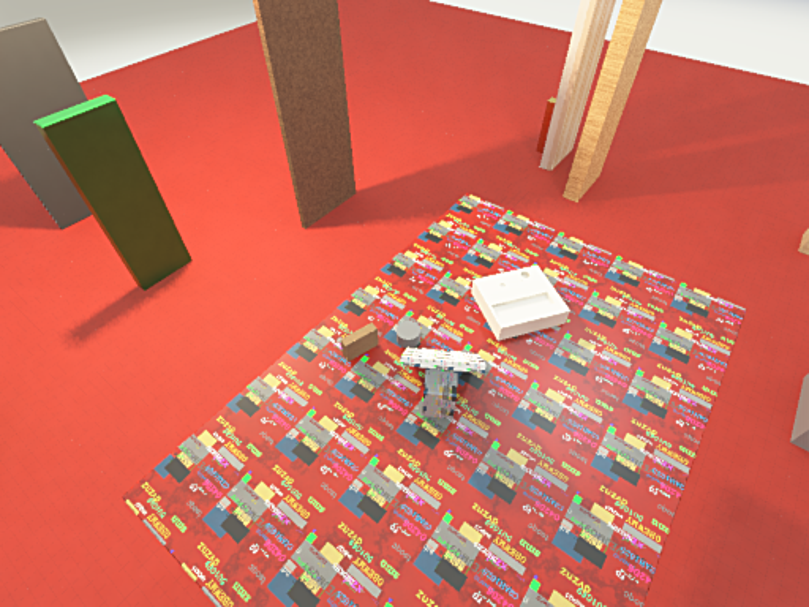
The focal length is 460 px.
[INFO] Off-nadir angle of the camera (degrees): 42°
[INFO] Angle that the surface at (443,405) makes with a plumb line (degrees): 0°
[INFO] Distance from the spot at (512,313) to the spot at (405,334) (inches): 10 inches
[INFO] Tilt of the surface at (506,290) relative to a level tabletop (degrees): 1°
